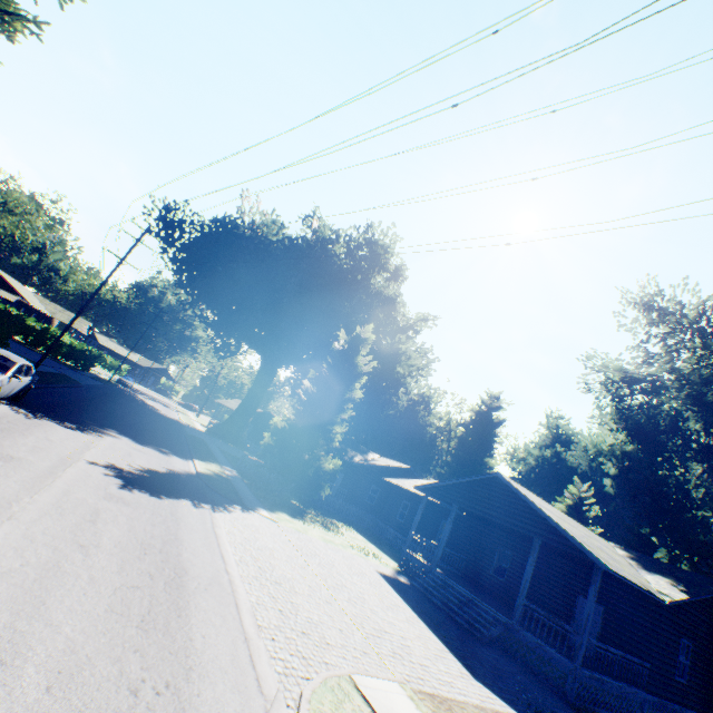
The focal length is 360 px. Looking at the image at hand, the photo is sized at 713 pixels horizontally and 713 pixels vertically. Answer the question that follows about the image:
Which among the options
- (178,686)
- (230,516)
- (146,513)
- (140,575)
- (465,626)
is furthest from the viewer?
(465,626)

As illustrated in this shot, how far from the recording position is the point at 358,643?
27.1 feet

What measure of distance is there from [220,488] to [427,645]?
10.8m

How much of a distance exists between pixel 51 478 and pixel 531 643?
1695 cm

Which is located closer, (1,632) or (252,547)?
(1,632)

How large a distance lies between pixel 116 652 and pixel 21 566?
2.08m

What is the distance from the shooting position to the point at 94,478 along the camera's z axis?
33.4ft

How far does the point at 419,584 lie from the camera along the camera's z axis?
701 inches

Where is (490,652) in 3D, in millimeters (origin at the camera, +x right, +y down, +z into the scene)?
(4934, 10870, 13102)

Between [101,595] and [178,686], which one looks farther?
[101,595]

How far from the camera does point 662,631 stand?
48.4 feet

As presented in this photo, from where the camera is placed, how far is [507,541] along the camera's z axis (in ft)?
70.6

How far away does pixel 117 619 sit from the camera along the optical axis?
16.8 ft

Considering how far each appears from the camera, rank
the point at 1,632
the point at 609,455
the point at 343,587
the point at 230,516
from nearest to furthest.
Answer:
the point at 1,632, the point at 343,587, the point at 230,516, the point at 609,455

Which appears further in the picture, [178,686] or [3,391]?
[3,391]

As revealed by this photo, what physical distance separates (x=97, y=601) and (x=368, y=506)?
3033 cm

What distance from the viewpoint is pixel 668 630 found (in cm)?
1500

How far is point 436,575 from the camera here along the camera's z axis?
18.3 m

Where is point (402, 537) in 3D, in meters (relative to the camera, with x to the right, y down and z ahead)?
(3.70, 14.48, 28.52)

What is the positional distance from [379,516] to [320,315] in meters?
23.9

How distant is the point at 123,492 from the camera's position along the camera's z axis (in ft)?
33.4

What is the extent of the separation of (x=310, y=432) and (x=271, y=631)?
1741 cm

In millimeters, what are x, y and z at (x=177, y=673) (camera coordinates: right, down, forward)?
(-2367, 4195, 4719)
